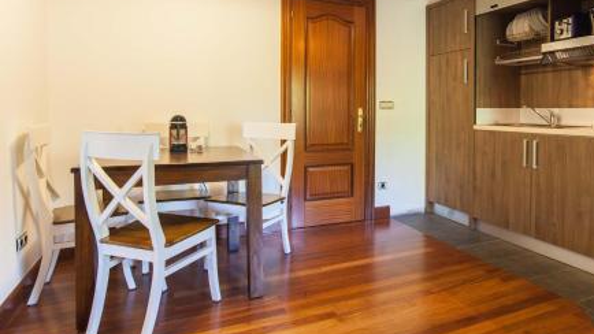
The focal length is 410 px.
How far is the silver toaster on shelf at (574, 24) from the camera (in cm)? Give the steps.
Endpoints: (553, 30), (589, 23)
Real size ≈ 26.0 cm
Apparent size = √((589 - 553)² + (30 - 23)²) = 37 px
Depth = focal length · real size / apparent size = 410 · 26.0 / 37 = 288.1 cm
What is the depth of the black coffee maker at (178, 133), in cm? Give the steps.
Endpoints: (178, 114), (177, 153)
Real size ≈ 26.3 cm
Apparent size = √((178 - 177)² + (153 - 114)²) = 39 px
Depth = focal length · real size / apparent size = 410 · 26.3 / 39 = 276.5 cm
